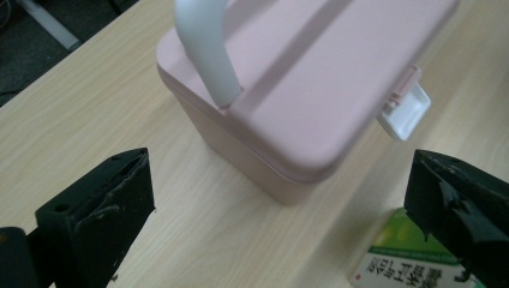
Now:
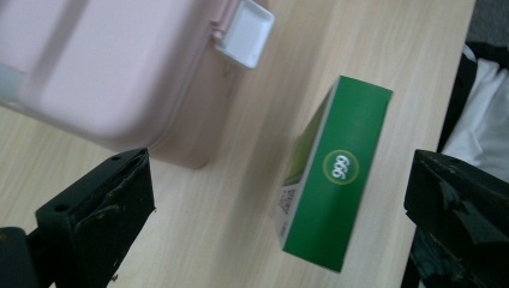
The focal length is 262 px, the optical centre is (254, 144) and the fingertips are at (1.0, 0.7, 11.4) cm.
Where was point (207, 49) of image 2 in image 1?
[377, 114]
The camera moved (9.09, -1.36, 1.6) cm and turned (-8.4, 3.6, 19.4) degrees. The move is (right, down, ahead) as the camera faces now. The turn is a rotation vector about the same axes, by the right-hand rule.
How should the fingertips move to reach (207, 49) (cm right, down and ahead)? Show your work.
Match in image 1: (377, 114)
Lens distortion: small
Without the rotation = (377, 114) rotated by (8.4, -3.6, -19.4) degrees = (339, 39)
Parallax in x = 339 - 207 = 132 px
Pixels from centre = 339 - 254 = 85 px
Depth = (focal length · move right - pixels from centre · move ahead) / parallax = (262 · 9.09 - 85 · 1.6) / 132 = (2381.58 - 136) / 132 = 2245.58 / 132 = 17.0 cm
Right of the camera = (x - centre x) · depth / focal length = (207 - 254) · 17.0 / 262 = -3.0 cm
Down from the camera = (y - centre y) · depth / focal length = (49 - 144) · 17.0 / 262 = -6.2 cm
From the fingertips = (right, down, depth) - fingertips = (-3.0, -6.2, 17.0) - (1.0, 0.7, 11.4) = (-4.0, -6.9, 5.6) cm
Between the fingers? no
